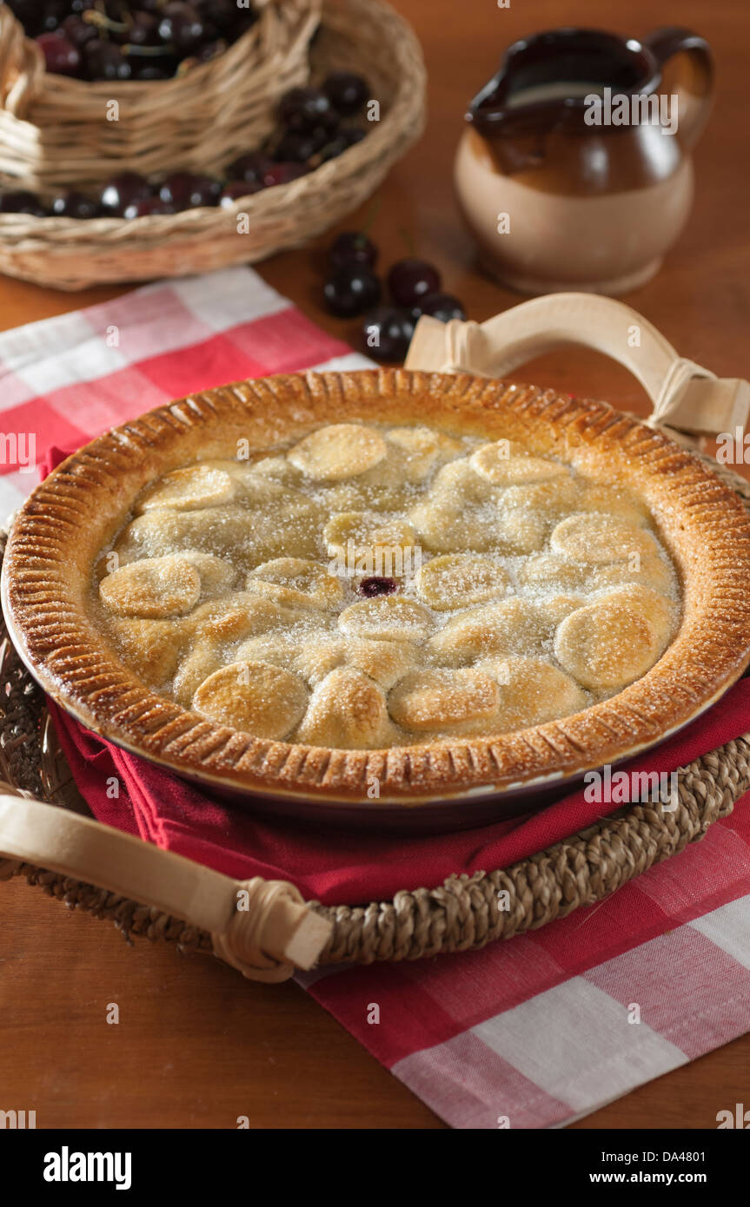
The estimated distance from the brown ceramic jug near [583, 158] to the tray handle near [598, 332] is 135 mm.
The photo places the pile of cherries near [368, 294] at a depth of 859 mm.
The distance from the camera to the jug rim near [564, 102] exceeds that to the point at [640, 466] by 121 mm.
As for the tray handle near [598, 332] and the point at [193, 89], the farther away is the point at [193, 89].
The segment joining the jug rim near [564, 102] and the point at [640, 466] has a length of 201 mm.
